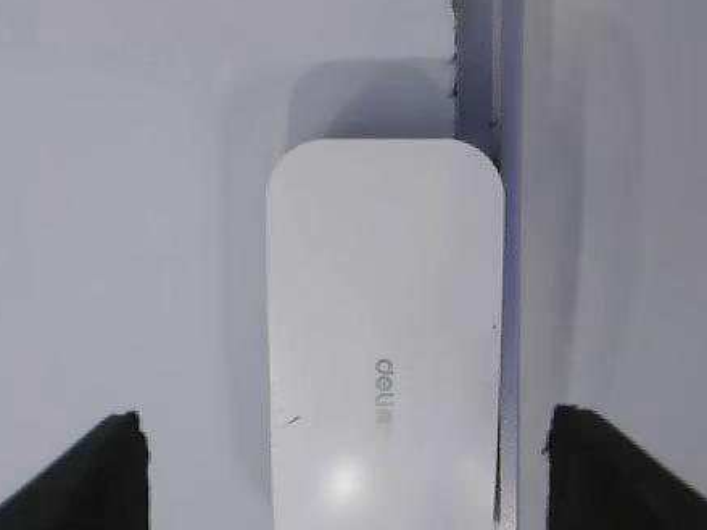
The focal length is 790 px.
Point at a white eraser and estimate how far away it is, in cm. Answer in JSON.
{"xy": [384, 227], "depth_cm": 20.5}
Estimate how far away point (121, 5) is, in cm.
21.9
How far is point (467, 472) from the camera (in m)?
0.221
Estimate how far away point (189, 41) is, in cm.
22.1
